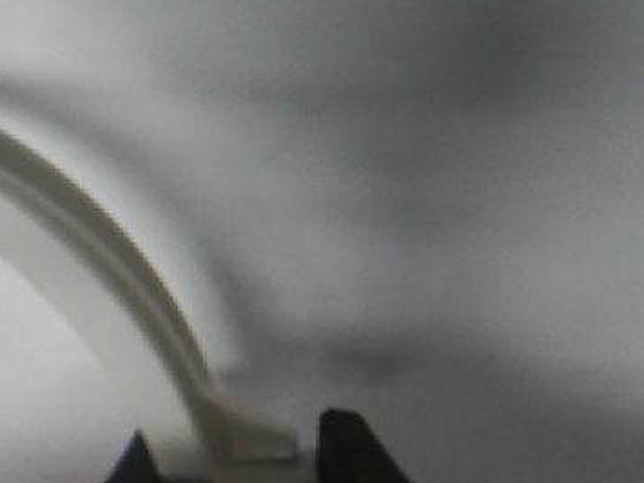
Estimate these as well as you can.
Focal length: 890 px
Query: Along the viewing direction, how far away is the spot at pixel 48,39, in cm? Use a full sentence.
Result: Measured from the camera, the spot at pixel 48,39 is 13.0 cm away.
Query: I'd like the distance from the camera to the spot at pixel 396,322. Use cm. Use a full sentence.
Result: The spot at pixel 396,322 appears at a camera distance of 14.0 cm.
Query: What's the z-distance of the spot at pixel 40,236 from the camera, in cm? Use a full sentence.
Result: The z-distance from the camera to the spot at pixel 40,236 is 9.7 cm.
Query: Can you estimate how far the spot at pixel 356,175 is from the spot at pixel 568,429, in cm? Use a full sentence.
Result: The distance separating the spot at pixel 568,429 and the spot at pixel 356,175 is roughly 5.2 cm.
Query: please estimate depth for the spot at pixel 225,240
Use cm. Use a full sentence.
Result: The spot at pixel 225,240 sits 13.6 cm from the camera.
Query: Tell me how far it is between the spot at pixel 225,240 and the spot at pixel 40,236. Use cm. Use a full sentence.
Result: Measured point to point, the spot at pixel 225,240 and the spot at pixel 40,236 are 4.3 cm apart.
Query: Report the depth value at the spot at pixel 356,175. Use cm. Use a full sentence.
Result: The spot at pixel 356,175 has a depth from the camera of 13.6 cm.
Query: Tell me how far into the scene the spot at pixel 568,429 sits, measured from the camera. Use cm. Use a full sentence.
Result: In camera coordinates, the spot at pixel 568,429 has a depth of 14.4 cm.
